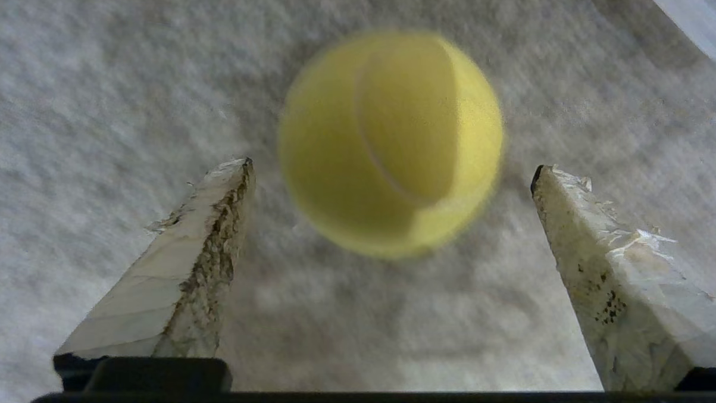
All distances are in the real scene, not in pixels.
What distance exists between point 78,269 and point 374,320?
0.155 meters

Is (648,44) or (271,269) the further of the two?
(271,269)

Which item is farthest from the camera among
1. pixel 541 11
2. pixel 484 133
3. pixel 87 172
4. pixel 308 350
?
pixel 308 350

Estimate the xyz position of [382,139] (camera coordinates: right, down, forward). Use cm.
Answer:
(0.6, -1.5, 9.0)

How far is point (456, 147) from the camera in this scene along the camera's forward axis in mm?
92

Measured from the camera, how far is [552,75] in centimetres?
13.4

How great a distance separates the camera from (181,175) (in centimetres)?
16.1

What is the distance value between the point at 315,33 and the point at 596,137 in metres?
0.113

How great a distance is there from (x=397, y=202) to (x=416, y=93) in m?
0.027

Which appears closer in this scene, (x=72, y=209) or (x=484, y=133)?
(x=484, y=133)

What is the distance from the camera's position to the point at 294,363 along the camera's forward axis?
0.769 ft

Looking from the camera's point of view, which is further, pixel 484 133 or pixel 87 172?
pixel 87 172

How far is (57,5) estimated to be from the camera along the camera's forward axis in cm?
12.6

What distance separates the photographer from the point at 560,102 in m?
0.139

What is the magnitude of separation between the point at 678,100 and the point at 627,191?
40mm

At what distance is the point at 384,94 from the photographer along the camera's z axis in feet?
0.290

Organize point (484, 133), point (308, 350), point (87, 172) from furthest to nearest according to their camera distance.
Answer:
point (308, 350) → point (87, 172) → point (484, 133)

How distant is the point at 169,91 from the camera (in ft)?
0.464

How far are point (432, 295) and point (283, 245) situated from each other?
8.1 centimetres

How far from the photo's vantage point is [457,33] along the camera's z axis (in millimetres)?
127

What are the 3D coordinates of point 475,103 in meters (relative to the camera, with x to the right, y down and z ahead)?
(0.028, -0.024, 0.092)

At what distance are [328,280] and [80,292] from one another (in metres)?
0.134

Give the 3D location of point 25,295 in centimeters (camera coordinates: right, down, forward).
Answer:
(-17.9, 5.1, 20.6)
